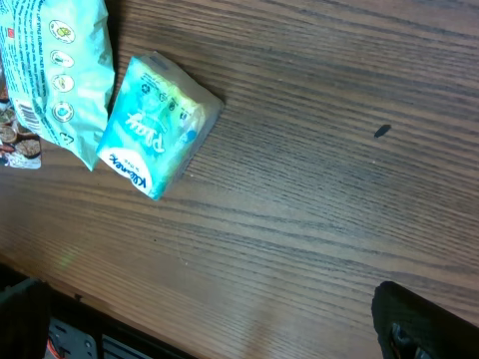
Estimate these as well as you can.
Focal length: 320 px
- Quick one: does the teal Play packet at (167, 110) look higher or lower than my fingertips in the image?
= higher
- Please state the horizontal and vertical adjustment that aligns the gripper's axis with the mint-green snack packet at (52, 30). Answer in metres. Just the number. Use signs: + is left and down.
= [0.086, -0.072]
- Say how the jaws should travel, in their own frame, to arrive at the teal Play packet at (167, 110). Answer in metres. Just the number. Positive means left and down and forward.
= [0.028, -0.032, 0.099]
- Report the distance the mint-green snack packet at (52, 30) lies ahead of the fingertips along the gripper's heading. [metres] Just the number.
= 0.108
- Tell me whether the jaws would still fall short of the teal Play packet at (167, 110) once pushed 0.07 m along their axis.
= yes
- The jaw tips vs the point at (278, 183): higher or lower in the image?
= lower
